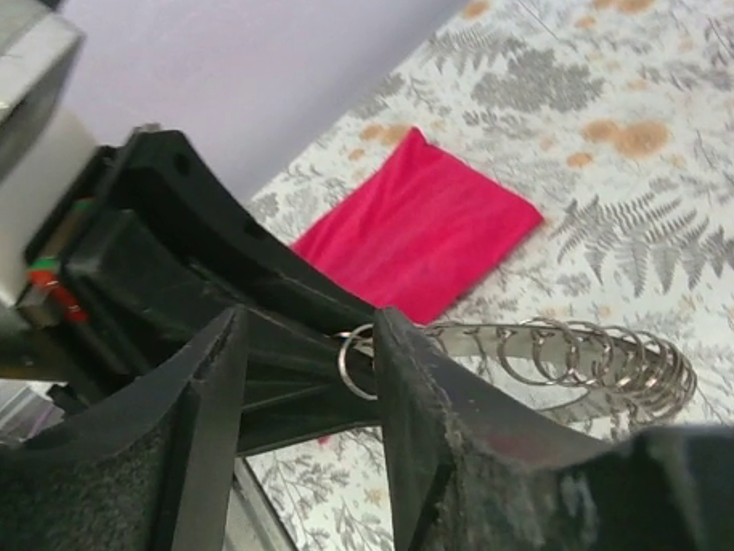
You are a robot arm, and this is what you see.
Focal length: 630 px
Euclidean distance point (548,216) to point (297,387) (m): 0.438
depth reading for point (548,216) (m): 0.589
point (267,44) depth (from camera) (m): 0.813
